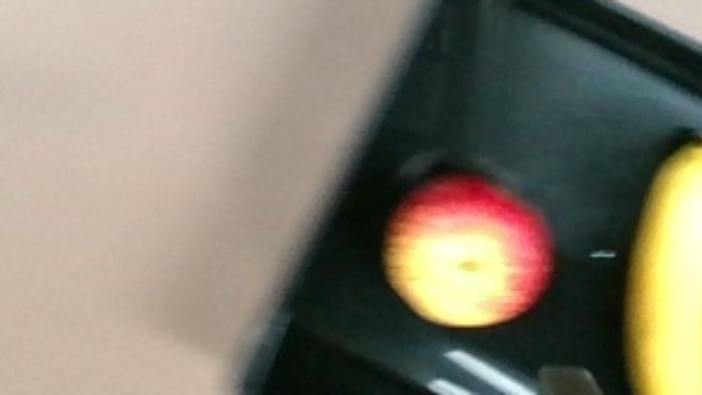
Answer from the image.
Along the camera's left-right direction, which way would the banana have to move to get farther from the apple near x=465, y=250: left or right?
Right
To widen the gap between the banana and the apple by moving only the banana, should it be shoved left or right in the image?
Right
